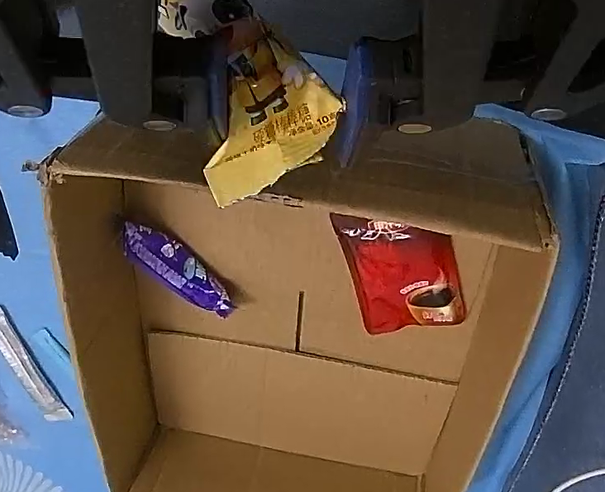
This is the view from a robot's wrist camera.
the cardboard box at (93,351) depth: 40.8 cm
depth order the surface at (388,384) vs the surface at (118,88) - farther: The surface at (388,384)
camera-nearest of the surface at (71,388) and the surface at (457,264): The surface at (457,264)
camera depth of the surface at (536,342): 45.6 cm
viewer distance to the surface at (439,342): 45.3 cm
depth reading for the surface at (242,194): 13.6 cm
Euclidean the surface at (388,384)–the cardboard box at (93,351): 23.2 cm
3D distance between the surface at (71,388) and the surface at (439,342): 37.9 cm
